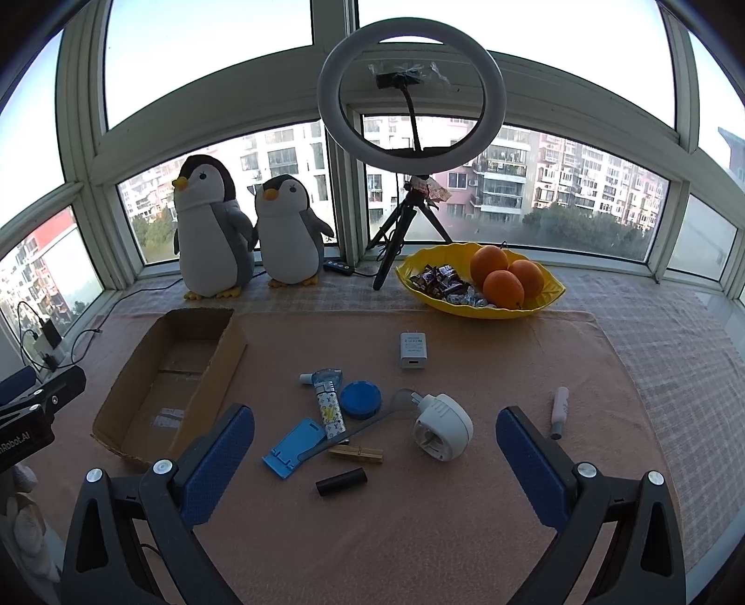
Should the blue lid at (361,398) go down or up in the frame in order to reach the tripod at (404,213)?
up
Hey, quick question: would the blue lid at (361,398) be narrow enough for the gripper if the fingers open to 1 in?
No.
Which way does the white USB charger at (412,341) have to go in the picture to reach the tripod at (404,213)? Up or down?
up
